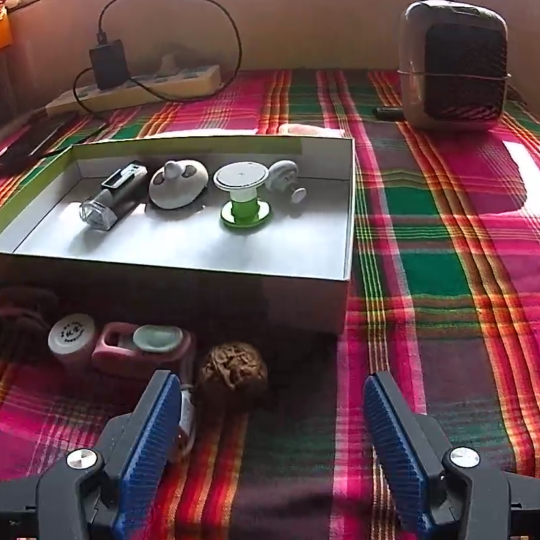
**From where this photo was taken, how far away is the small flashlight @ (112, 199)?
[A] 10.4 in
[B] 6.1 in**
[A]

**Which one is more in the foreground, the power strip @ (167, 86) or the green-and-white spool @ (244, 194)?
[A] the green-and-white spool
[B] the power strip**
[A]

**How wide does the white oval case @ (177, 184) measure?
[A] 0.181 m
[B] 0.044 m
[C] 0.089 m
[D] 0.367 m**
[B]

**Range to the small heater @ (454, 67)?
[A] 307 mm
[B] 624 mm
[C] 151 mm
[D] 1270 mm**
[A]

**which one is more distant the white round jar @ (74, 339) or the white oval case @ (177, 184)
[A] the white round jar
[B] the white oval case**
[B]

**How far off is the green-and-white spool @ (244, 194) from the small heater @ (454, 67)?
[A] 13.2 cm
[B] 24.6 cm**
[B]

